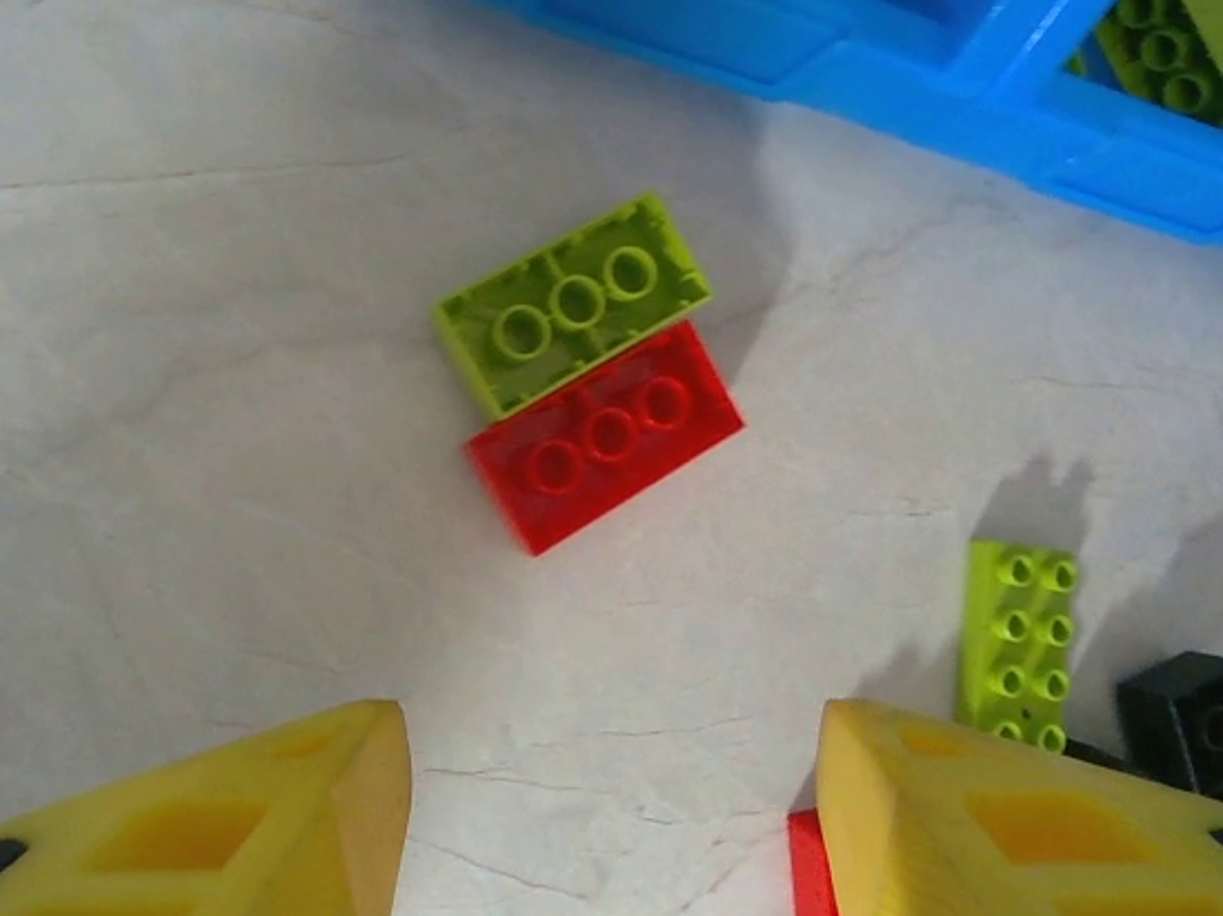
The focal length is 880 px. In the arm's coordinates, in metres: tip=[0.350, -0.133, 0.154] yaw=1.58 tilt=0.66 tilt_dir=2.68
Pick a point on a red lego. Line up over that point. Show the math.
Red lego: pixel (625, 425)
Going straight down, the gripper lands at: (435, 623)
Offset right in the picture ≈ 0.042 m
Offset up in the picture ≈ 0.049 m
Picture right, in the arm's axes = (cos(yaw), sin(yaw)) = (cos(1.58), sin(1.58)) = (-0.009, 1.000)
Picture up, in the arm's axes = (-sin(yaw), cos(yaw)) = (-1.000, -0.009)
Move = offset right × picture right + offset up × picture up = 0.042 × (-0.009, 1.000) + 0.049 × (-1.000, -0.009) = (-0.049, 0.042) m
Target = tip + move = (0.350, -0.133) + (-0.049, 0.042) = (0.301, -0.091) m
Length of the move = √((-0.049)² + 0.042²) = 0.065 m
Lined up to begin with (within 0.02 m)? 0.065 ≥ 0.02, so no
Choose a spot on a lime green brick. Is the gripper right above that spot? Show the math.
Lime green brick: pixel (610, 283)
Going straight down, the gripper lands at: (435, 623)
Offset right in the picture ≈ 0.038 m
Offset up in the picture ≈ 0.084 m
Picture right, in the arm's axes = (cos(yaw), sin(yaw)) = (cos(1.58), sin(1.58)) = (-0.009, 1.000)
Picture up, in the arm's axes = (-sin(yaw), cos(yaw)) = (-1.000, -0.009)
Move = offset right × picture right + offset up × picture up = 0.038 × (-0.009, 1.000) + 0.084 × (-1.000, -0.009) = (-0.084, 0.037) m
Target = tip + move = (0.350, -0.133) + (-0.084, 0.037) = (0.266, -0.096) m
Length of the move = √((-0.084)² + 0.037²) = 0.092 m
Lined up (within 0.02 m)? 0.092 ≥ 0.02, so no
